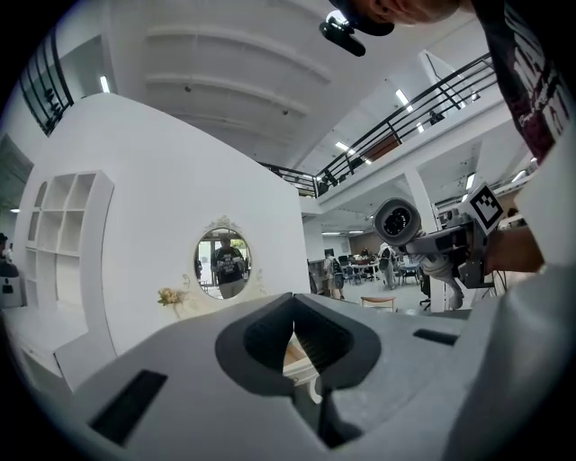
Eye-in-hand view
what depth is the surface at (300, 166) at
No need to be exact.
571 centimeters
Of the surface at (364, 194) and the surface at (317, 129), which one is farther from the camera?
the surface at (317, 129)
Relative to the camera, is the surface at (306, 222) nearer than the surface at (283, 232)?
nope
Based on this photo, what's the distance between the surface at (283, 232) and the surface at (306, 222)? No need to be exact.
372 centimeters
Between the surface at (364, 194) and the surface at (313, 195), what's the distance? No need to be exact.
156 centimeters
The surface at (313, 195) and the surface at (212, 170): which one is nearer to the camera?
the surface at (212, 170)
